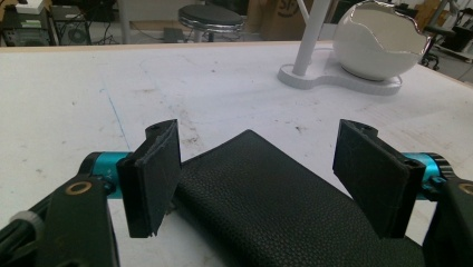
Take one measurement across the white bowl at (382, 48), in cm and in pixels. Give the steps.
Real size ≈ 12.7 cm
Edges: (341, 18), (411, 67)
Size in pixels = √((411 − 341)² + (67 − 18)²) = 85 px
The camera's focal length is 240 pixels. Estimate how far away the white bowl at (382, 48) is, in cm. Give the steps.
Depth = focal length × real size / size in pixels = 240 × 12.7 / 85 = 35.9 cm
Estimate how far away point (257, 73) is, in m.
0.37
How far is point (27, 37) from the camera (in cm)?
110.3
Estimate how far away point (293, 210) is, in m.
0.16
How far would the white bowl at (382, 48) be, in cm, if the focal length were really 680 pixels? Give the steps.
Depth = focal length × real size / size in pixels = 680 × 12.7 / 85 = 101.6 cm
